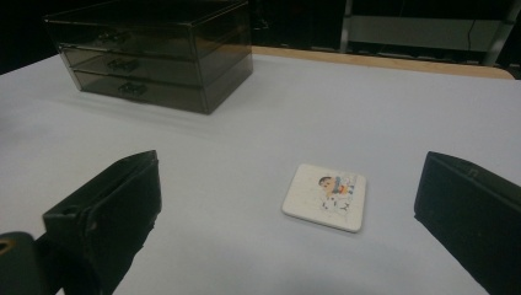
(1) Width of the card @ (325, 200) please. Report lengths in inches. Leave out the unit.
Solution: 2.3
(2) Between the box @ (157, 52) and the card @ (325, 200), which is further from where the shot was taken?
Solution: box
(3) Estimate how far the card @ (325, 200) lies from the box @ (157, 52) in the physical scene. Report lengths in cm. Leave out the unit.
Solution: 24.2
